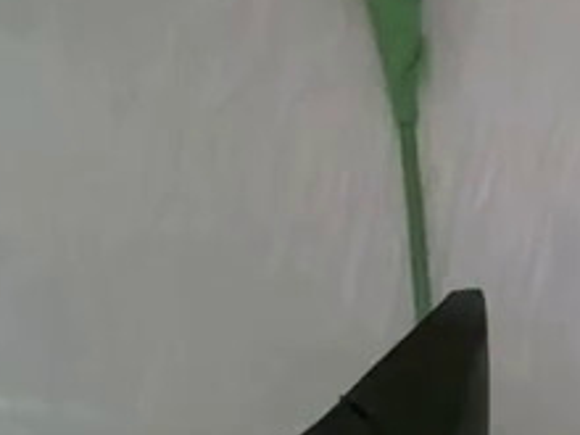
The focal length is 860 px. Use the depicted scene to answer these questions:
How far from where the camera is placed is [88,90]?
29.1 cm

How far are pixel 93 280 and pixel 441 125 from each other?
11.4cm

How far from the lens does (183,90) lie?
0.28 meters

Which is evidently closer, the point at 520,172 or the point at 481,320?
the point at 481,320

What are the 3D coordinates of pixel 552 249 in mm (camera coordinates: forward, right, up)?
(232, 73, -9)

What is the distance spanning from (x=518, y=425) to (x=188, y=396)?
0.09 m

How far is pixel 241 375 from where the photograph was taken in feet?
0.82

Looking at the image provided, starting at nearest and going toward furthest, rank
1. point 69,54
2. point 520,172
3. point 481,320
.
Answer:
point 481,320, point 520,172, point 69,54

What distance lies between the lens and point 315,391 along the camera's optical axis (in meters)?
0.24

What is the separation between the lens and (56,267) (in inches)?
10.96

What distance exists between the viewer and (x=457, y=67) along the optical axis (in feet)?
0.83

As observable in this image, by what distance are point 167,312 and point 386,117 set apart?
86mm

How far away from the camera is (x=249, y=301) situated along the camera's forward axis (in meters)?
0.26

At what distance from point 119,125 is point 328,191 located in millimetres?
72

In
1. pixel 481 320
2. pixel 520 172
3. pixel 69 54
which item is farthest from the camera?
pixel 69 54

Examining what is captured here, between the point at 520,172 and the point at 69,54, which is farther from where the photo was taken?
the point at 69,54

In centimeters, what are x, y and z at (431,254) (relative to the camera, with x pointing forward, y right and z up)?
(24.2, 4.1, -1.1)

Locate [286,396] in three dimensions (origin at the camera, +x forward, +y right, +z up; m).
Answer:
(0.246, 0.000, -0.050)

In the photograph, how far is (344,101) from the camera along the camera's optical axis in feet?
0.86

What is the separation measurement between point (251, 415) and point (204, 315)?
0.107 feet

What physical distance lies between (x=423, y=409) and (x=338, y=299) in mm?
176

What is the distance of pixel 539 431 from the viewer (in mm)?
221
